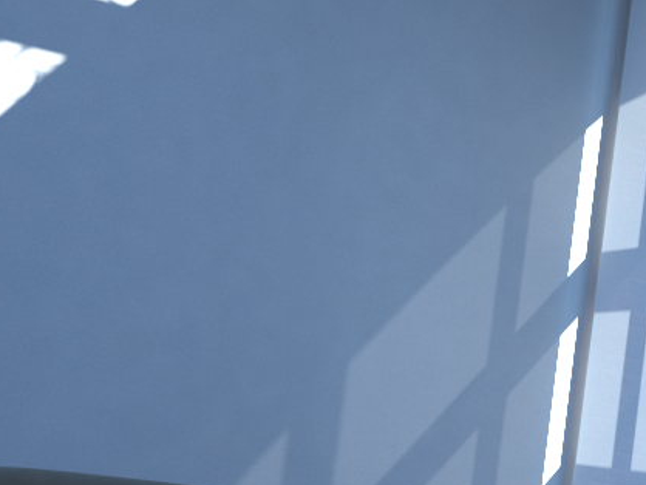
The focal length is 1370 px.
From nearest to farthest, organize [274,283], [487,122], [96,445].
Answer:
1. [96,445]
2. [274,283]
3. [487,122]

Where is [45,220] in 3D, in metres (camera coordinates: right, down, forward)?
(-0.94, -0.07, 4.78)

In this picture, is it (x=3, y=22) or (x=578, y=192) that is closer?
(x=3, y=22)

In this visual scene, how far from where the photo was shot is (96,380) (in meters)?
4.80

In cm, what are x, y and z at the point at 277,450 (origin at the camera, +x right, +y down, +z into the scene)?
(-17, 77, 504)

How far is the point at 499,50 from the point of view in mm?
5544

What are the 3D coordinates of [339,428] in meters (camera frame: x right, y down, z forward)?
(0.06, 0.70, 5.14)

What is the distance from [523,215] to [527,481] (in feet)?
3.53

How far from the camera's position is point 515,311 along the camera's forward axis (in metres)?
5.48

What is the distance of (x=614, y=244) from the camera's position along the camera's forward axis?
5.47 meters

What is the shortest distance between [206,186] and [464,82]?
1159mm

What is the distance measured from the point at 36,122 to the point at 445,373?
1791mm

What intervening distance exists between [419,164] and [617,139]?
87cm

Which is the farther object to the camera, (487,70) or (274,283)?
(487,70)

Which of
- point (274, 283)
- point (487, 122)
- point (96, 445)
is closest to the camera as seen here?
point (96, 445)

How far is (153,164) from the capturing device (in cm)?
495

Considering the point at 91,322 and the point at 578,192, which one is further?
the point at 578,192

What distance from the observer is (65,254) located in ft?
15.7

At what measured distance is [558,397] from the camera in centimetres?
553

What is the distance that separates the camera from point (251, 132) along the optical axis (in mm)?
5103

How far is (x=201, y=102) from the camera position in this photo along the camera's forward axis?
504cm

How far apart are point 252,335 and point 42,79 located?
1.15 metres

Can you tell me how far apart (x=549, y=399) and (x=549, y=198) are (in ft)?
2.69
